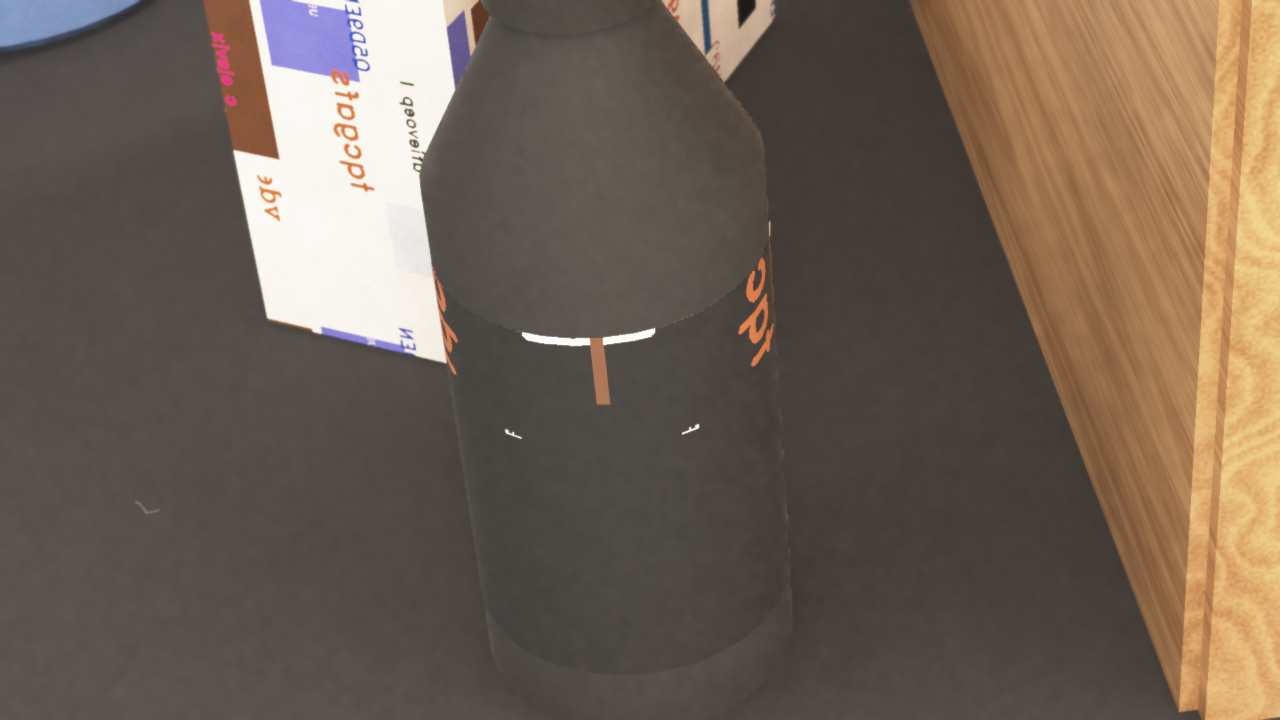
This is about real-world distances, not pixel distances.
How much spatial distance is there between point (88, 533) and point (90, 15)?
0.662ft

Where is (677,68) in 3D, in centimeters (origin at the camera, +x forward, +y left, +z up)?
(44.9, -0.6, 4.7)

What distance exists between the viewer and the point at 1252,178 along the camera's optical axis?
0.428 m

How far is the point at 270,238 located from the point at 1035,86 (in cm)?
16.9

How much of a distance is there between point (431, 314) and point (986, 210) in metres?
0.132

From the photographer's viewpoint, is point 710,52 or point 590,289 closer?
point 590,289

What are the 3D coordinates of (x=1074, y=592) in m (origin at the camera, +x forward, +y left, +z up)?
(0.532, -0.083, -0.045)

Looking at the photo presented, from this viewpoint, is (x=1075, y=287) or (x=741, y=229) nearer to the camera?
(x=741, y=229)

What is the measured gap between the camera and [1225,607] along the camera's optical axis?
48.4cm

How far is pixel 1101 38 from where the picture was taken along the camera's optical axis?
1.625 ft

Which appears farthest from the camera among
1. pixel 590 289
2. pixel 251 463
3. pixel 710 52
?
pixel 710 52

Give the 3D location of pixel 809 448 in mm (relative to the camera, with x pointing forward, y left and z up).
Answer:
(572, -35, -18)

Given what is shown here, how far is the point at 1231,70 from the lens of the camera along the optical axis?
0.421 meters

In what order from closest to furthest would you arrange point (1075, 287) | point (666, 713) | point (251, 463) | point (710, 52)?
point (666, 713)
point (1075, 287)
point (251, 463)
point (710, 52)

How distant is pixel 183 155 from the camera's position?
67.9cm

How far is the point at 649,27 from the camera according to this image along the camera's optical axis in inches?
17.53

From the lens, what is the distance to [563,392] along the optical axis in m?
0.463

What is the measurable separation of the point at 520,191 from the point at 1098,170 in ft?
0.405

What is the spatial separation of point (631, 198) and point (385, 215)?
149mm

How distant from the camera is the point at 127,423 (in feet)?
1.957

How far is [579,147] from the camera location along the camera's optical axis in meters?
0.443

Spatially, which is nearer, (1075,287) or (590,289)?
(590,289)

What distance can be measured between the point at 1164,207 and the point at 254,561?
201 millimetres
